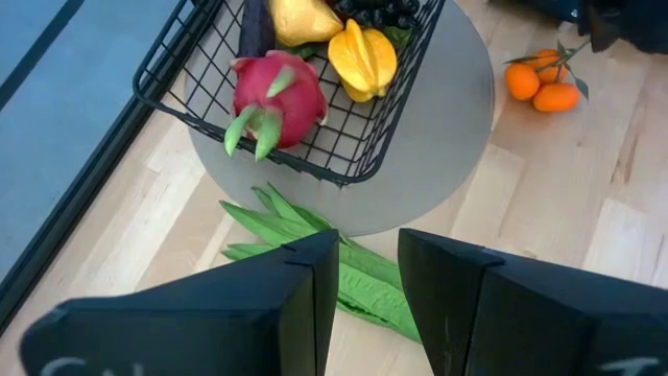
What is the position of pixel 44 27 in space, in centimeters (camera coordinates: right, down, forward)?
(-118.3, -66.3, 135.5)

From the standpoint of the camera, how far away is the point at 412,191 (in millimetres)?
389

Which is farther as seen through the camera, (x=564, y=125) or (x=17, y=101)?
(x=17, y=101)

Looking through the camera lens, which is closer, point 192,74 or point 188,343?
point 188,343

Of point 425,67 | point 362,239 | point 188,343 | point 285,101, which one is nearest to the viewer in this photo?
point 188,343

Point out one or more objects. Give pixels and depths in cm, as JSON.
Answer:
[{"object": "red radish", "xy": [273, 99], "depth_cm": 30.5}]

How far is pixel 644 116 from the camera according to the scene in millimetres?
409

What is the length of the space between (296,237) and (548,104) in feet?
1.049

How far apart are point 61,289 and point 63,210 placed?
3.43 inches

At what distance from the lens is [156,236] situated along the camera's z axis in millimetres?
381

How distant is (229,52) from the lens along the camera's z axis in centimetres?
44.0

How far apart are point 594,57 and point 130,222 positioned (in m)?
0.608

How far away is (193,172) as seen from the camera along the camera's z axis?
0.400 metres

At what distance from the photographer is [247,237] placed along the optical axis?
38.0cm

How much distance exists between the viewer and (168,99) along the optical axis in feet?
1.399

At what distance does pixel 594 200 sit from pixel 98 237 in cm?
56.8

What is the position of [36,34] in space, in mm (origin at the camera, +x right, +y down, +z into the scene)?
(-1208, -629, 1346)

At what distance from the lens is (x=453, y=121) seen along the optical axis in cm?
41.0
